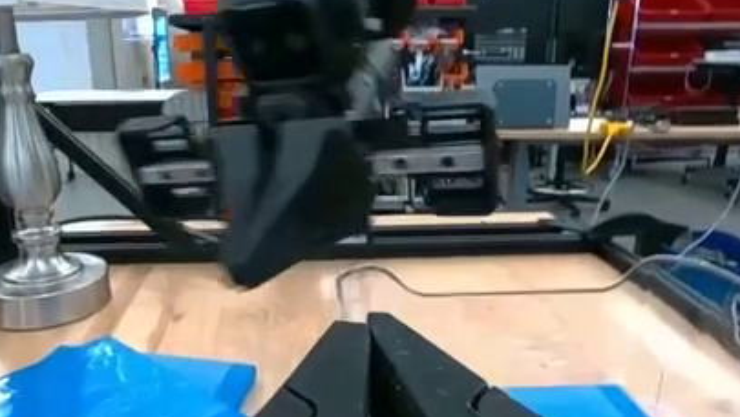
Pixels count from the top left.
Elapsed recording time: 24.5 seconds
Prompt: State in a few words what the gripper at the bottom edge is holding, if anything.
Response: Nothing, its jaws look closed

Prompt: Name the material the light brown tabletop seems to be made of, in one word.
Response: Wood

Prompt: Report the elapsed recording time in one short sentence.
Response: The elapsed recording time is 24.5 seconds.

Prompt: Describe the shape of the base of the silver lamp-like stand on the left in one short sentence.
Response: The base is round.

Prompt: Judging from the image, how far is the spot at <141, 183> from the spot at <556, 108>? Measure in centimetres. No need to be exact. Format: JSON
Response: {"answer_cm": 232}

